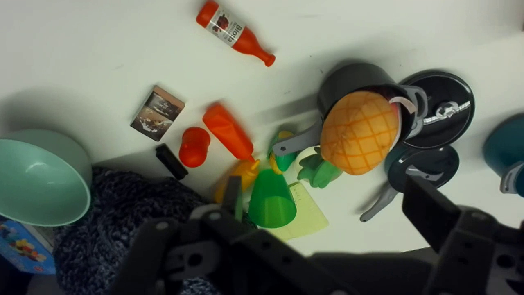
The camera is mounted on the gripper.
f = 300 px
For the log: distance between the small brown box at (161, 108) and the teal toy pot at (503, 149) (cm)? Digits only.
52.9
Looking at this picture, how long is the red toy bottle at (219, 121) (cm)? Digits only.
9.7
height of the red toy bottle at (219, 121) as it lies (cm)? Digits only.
3.4
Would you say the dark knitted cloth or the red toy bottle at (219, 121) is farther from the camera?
dark knitted cloth
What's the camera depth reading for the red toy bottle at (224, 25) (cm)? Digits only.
36.2
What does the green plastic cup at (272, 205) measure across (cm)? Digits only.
7.3
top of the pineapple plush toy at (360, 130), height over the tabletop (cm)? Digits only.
14.7
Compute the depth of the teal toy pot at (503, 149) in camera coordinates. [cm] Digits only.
47.1
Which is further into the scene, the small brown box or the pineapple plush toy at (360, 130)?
small brown box
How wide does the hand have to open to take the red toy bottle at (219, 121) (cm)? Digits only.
3.8
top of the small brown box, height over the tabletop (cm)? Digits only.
2.2
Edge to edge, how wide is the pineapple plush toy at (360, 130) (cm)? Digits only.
7.8
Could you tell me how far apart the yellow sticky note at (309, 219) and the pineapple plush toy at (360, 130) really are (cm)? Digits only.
32.8
